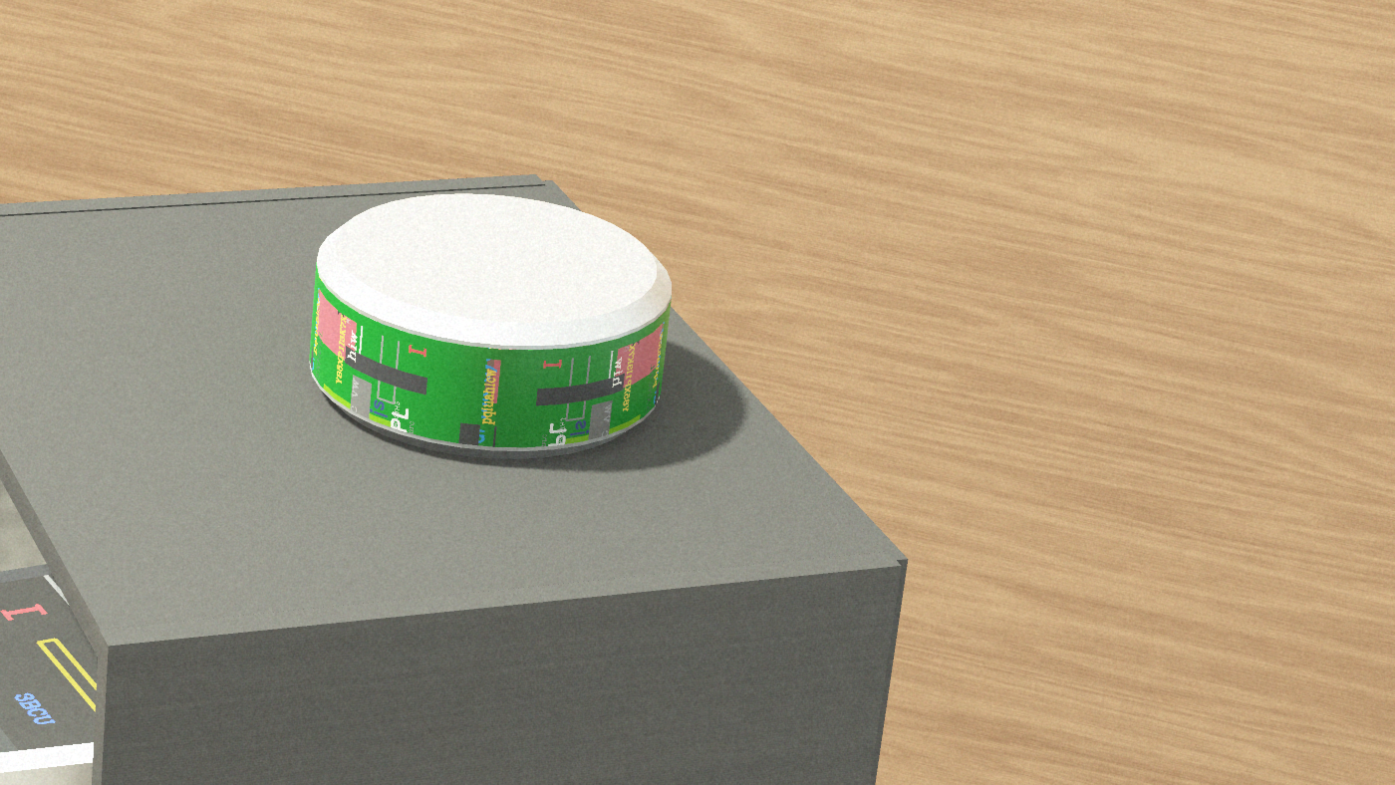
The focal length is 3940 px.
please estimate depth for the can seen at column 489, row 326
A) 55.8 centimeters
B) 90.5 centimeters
B)

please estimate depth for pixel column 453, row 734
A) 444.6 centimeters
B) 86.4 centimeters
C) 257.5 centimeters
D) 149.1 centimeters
B)

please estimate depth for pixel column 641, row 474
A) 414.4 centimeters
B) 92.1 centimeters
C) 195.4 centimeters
B)

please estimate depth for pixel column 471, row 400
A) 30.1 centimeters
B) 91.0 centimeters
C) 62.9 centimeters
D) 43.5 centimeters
B)

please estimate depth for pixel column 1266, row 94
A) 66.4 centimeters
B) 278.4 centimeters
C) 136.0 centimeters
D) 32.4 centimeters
B)

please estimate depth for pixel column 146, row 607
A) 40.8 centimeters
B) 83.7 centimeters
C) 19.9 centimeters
B)

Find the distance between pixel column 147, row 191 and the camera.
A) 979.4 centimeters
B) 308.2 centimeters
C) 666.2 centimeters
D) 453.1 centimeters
B)

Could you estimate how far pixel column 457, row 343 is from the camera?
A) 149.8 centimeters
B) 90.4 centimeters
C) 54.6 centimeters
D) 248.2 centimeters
B)

